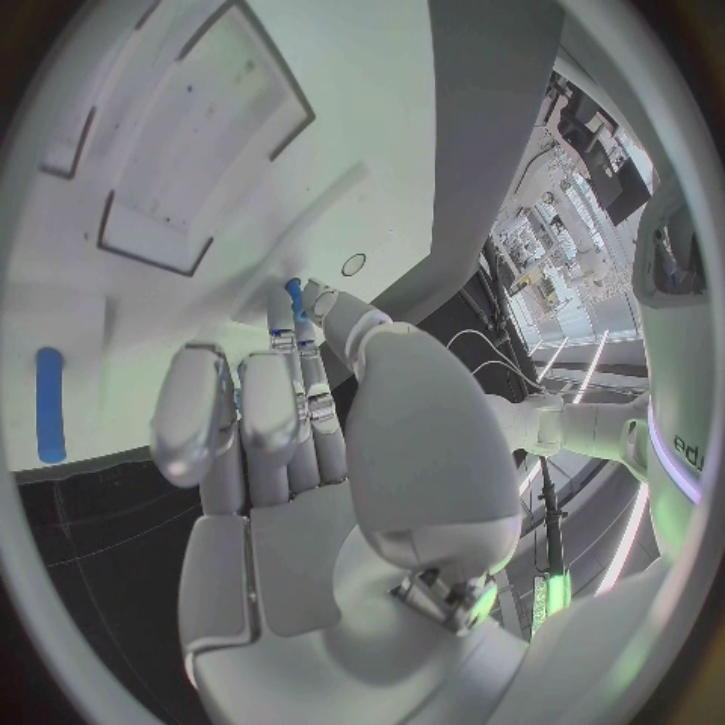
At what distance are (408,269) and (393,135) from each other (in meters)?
0.17

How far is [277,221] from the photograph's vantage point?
89mm

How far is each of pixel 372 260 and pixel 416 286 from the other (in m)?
0.17

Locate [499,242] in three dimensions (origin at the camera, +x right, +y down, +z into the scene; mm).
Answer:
(2272, -1502, 2511)

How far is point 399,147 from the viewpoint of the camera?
89 millimetres

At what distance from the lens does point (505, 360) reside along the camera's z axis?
0.56 metres

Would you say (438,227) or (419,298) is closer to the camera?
(438,227)

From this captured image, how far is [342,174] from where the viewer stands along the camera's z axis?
0.09m

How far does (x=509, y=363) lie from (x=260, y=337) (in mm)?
702

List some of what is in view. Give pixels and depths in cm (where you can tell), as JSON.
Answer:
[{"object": "board", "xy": [210, 106]}, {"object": "small blue peg", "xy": [290, 289], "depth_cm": 12.8}]

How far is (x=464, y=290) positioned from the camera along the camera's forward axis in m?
0.63

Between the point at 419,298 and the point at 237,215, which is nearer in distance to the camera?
the point at 237,215

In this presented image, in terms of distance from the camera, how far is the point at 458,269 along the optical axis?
37.8 cm

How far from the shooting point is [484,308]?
62.9cm

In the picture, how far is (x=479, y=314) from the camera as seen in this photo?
61.1 cm

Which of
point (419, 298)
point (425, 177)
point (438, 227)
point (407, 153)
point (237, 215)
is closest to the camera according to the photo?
point (237, 215)

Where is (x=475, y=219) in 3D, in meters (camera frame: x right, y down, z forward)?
(0.162, -0.153, 0.221)

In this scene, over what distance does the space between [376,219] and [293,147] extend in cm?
8.0
